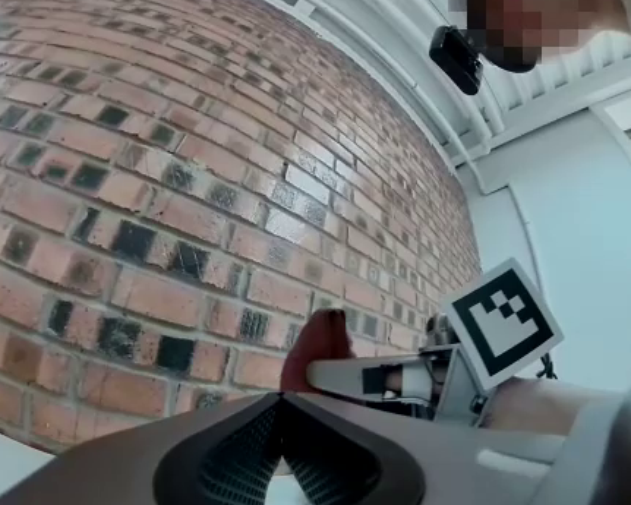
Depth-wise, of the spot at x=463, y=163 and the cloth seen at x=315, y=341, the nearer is the cloth seen at x=315, y=341.
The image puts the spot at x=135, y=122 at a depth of 26.8 centimeters.
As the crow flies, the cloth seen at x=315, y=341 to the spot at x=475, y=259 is 156.8 centimeters.
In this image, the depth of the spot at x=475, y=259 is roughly 135.1 centimeters.
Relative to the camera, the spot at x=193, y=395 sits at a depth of 21.4 centimeters.
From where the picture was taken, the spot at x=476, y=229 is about 157.5 centimeters away.
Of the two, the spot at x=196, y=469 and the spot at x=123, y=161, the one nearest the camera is the spot at x=196, y=469.
